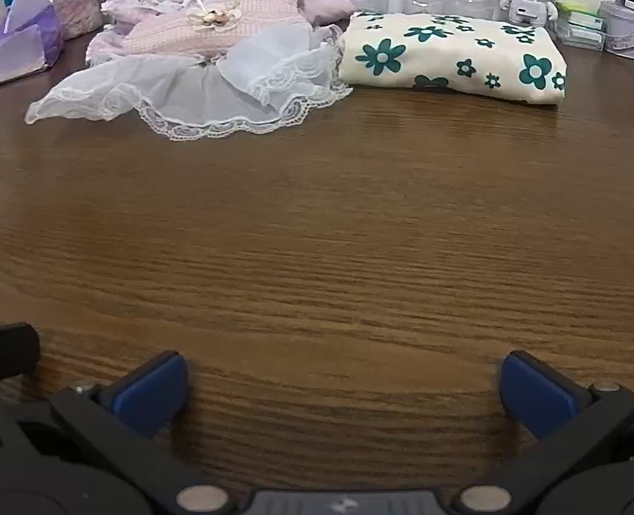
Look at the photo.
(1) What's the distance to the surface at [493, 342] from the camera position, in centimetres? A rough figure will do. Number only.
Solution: 16
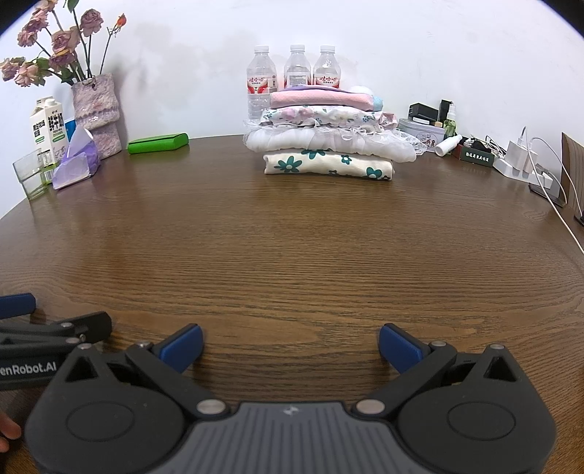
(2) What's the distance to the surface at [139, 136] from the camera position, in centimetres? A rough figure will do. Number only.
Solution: 61
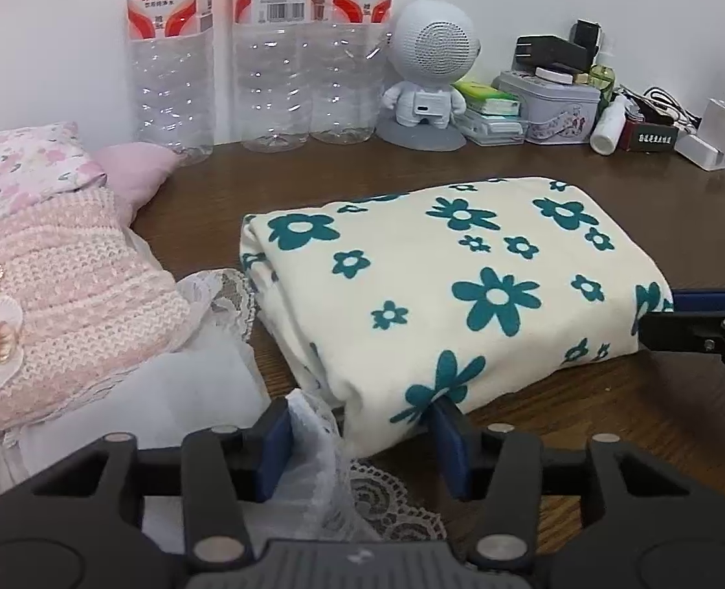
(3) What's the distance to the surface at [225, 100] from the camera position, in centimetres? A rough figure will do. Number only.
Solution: 36
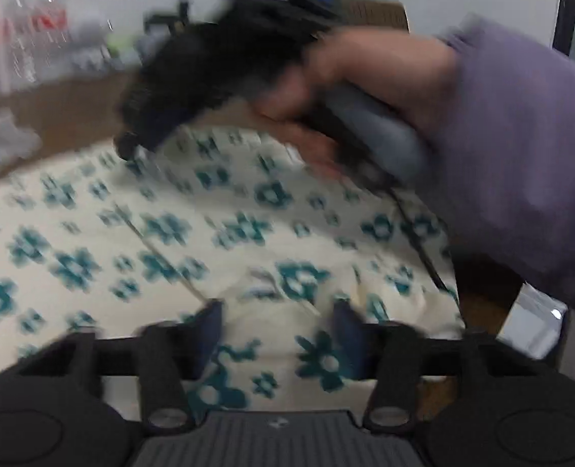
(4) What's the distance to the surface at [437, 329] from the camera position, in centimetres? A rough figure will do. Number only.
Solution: 19
